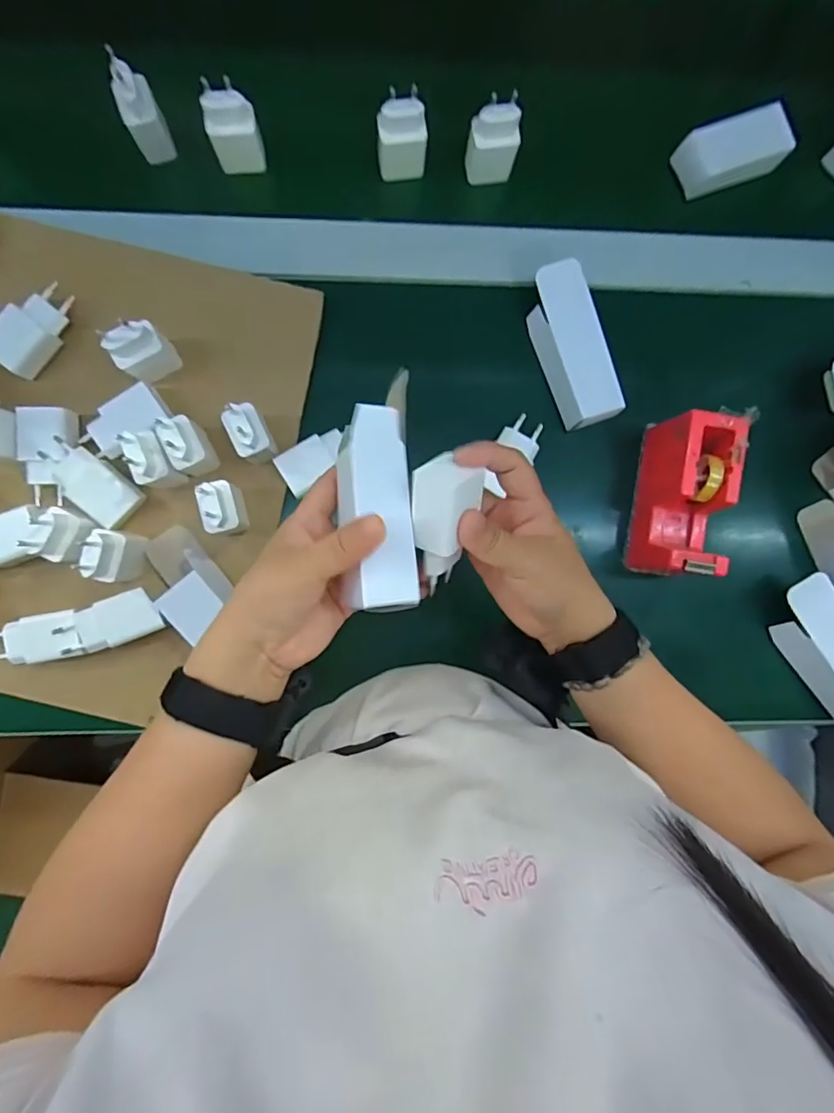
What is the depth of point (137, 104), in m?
0.43
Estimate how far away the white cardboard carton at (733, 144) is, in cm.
49.2
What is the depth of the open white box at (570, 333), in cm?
46.5
